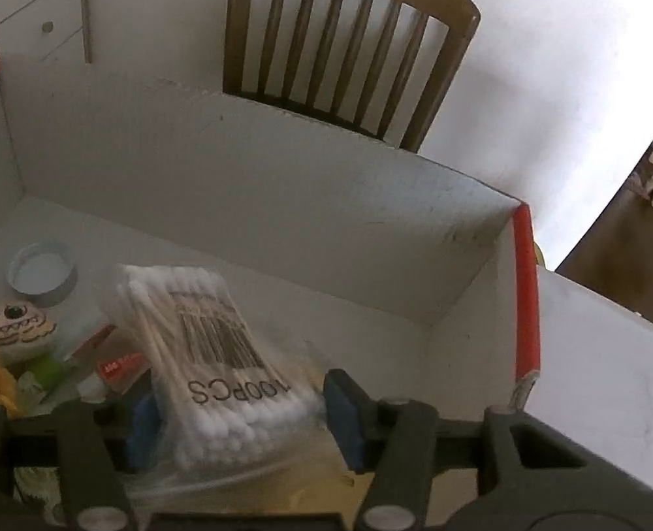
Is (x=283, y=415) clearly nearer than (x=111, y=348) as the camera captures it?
Yes

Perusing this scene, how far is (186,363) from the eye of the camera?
124 mm

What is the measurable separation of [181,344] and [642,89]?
3.446 ft

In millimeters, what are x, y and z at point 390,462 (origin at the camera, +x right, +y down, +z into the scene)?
(11, 32, 74)

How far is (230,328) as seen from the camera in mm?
141

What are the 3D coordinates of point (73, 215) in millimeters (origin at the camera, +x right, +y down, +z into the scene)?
(-153, -31, 268)

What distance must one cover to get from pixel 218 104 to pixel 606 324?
316 mm

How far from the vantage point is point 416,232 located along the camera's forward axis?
23.1 cm

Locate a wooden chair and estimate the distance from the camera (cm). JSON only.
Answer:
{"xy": [343, 36], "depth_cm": 86.3}

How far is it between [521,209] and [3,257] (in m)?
0.277

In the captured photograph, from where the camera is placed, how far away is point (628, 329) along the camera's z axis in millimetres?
335

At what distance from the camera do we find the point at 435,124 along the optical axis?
0.989 metres

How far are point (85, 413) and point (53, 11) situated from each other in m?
0.974

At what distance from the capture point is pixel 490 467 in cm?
7.5

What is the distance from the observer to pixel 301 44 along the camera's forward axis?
880mm

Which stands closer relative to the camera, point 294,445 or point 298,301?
point 294,445

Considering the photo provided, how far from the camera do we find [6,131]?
0.225m

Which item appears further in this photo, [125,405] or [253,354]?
[253,354]
